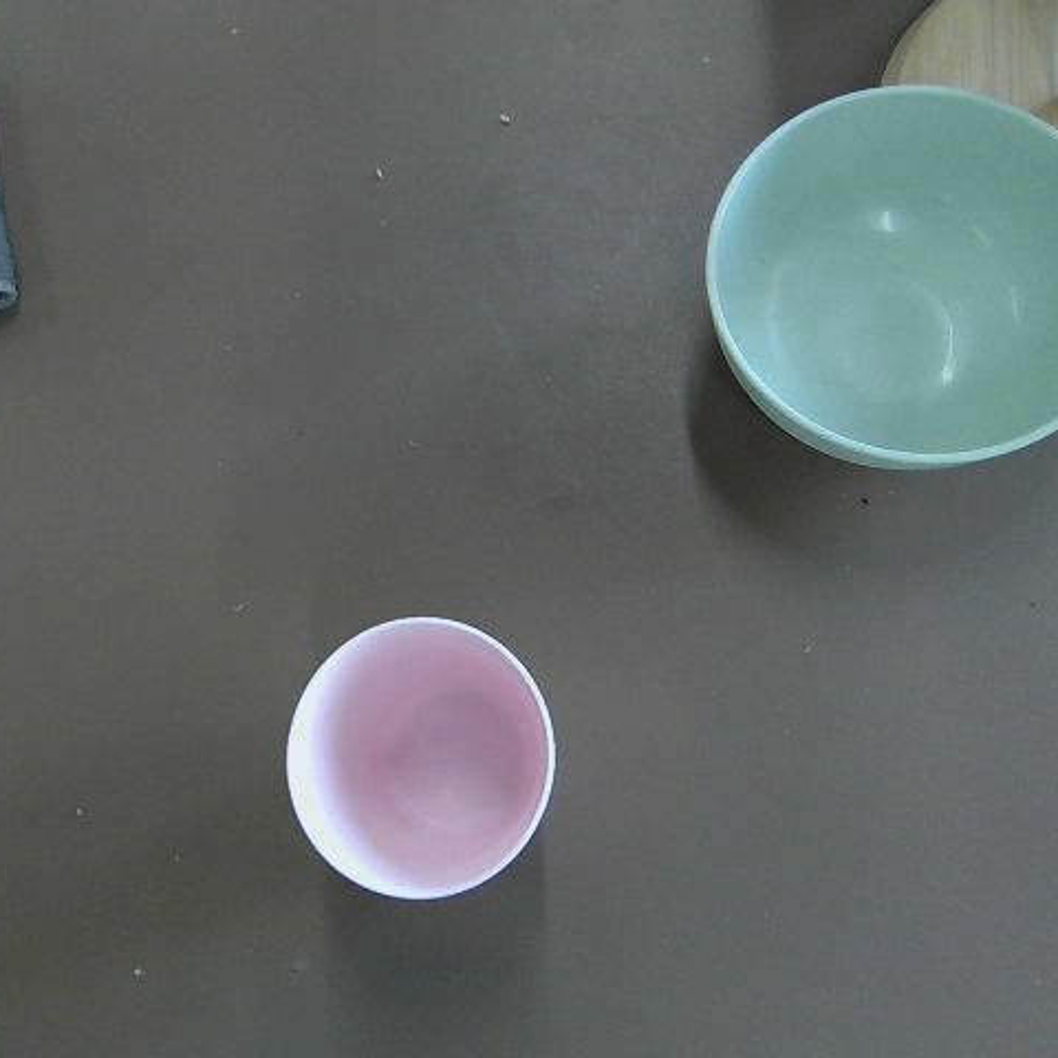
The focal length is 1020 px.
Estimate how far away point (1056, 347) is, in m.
0.34
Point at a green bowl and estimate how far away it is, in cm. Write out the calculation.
Location: (922, 263)
Edges: (877, 90), (969, 460)
Span in the image = sqrt((969 - 877)^2 + (460 - 90)^2) = 381 px
True span ≈ 12.9 cm
Depth = focal length * true span / span in the image = 1020 * 12.9 / 381 = 34.5 cm
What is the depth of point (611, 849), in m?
0.35
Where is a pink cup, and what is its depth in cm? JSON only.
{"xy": [424, 728], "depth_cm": 36.4}
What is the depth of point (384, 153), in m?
0.43
